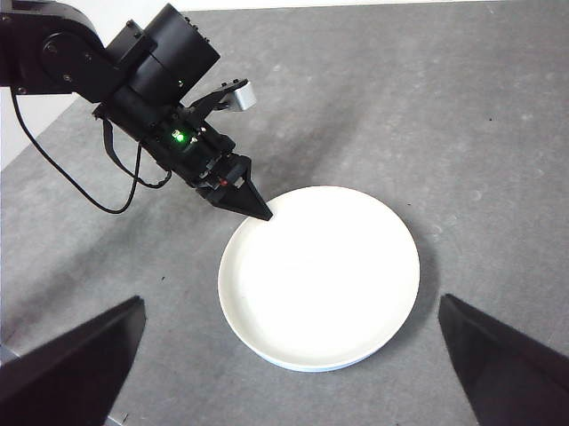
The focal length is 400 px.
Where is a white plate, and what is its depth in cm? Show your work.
Position in the image: (318, 280)
Endpoints: (250, 346), (388, 208)
Size in the image = sqrt((388 - 250)**2 + (346 - 208)**2) = 195 px
True size ~ 20.2 cm
Depth = focal length * true size / size in the image = 400 * 20.2 / 195 = 41.4 cm
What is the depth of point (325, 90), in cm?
64.6
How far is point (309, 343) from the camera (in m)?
0.40
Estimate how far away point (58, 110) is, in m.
0.83
